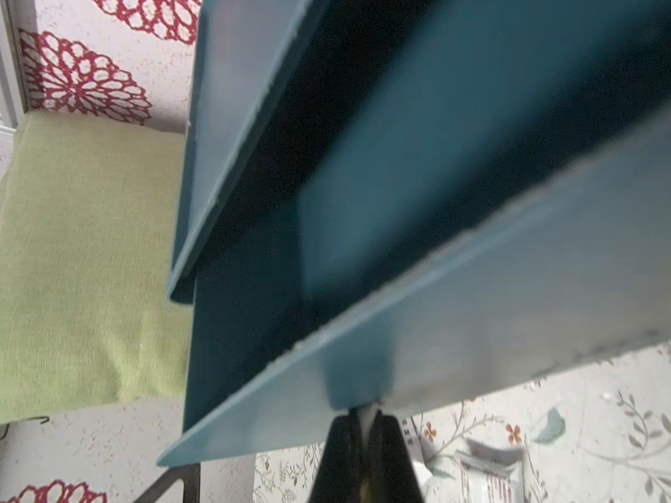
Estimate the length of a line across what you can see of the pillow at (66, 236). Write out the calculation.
Physical span ≈ 37.7 cm
Edges: (47, 414), (80, 116)
Span in pixels = √((80 − 47)² + (414 − 116)²) = 300 px
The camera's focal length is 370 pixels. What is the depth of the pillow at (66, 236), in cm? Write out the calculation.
Depth = focal length × physical span / span in pixels = 370 × 37.7 / 300 = 46.5 cm
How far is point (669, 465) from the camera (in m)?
0.187
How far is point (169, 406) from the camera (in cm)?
64.0
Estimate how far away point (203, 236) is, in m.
0.125
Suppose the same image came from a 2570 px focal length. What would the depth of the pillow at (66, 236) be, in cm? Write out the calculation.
Depth = focal length × physical span / span in pixels = 2570 × 37.7 / 300 = 323.0 cm
